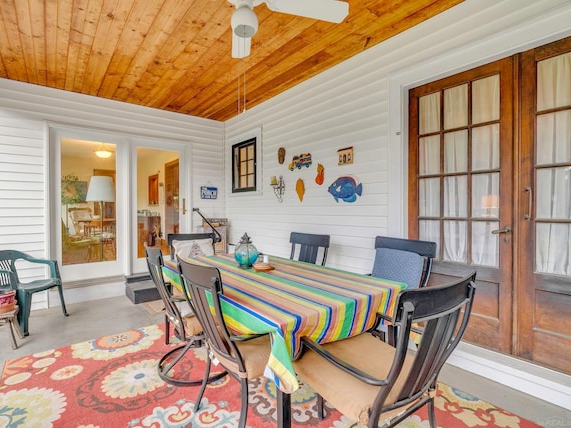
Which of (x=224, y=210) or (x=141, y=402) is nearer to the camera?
(x=141, y=402)

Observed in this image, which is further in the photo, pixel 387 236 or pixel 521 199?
pixel 387 236

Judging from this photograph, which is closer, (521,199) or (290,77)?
(521,199)

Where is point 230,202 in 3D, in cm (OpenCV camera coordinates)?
(-102, -21, 544)

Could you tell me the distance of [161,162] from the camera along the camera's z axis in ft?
16.5

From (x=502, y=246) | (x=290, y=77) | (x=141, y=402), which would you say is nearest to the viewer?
(x=141, y=402)

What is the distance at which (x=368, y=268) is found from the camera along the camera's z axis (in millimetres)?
3175

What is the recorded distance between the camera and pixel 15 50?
117 inches

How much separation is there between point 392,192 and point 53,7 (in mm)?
3336

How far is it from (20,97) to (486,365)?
5.77 m

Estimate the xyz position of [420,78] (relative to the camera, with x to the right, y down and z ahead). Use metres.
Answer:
(1.21, -1.22, 2.74)

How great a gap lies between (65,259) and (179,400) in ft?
10.7

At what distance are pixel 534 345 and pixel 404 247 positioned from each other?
1.09 m

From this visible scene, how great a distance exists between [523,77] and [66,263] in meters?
5.47

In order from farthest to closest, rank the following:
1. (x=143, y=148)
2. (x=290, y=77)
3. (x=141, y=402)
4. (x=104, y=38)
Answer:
1. (x=143, y=148)
2. (x=290, y=77)
3. (x=104, y=38)
4. (x=141, y=402)

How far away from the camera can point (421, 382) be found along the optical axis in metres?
1.34

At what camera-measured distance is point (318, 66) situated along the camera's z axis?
11.6 ft

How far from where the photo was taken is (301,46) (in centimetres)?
307

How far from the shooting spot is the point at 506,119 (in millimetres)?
2349

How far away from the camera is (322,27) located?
2742 millimetres

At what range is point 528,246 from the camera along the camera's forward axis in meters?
2.26

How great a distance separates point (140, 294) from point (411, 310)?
3944 mm

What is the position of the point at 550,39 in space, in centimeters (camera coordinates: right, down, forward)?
(182, -120, 213)
